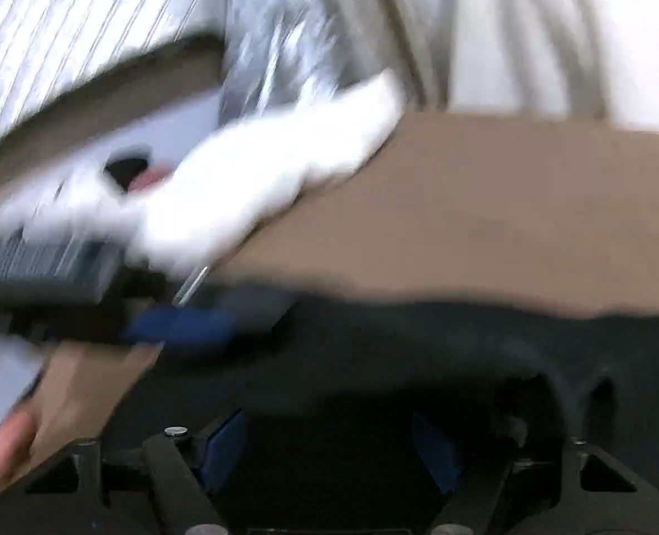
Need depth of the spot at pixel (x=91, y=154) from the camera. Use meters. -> 0.935
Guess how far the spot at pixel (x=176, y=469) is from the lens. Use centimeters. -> 7.3
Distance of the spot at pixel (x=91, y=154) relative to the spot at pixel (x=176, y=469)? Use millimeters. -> 1093
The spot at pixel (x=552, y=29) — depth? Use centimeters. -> 58.5
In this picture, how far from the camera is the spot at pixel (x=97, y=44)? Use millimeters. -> 771
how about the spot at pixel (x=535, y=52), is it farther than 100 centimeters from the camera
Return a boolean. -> False
